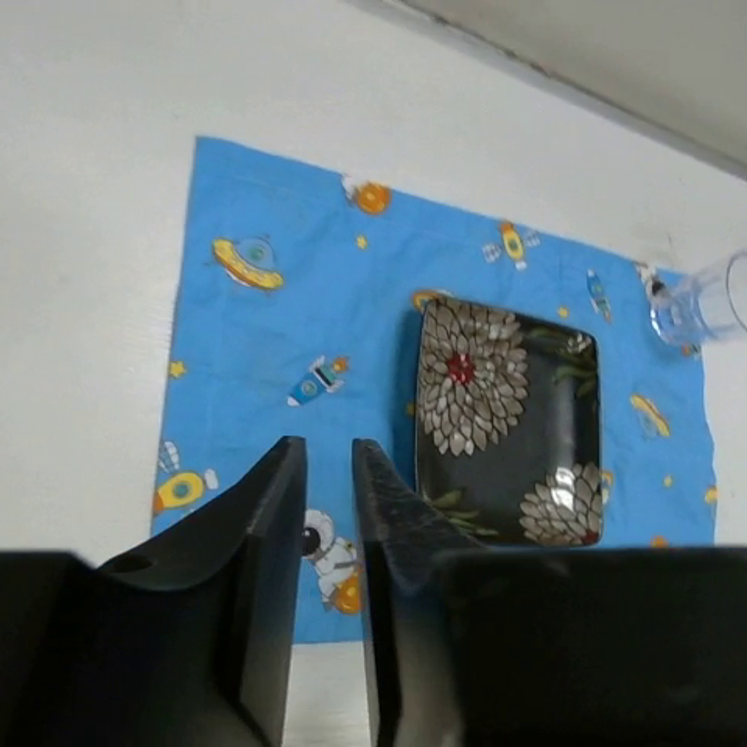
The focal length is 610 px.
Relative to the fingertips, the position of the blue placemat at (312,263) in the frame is higher.
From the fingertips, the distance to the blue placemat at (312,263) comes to 0.340m.
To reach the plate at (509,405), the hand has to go right.
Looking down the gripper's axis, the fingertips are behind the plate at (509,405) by 0.231m.
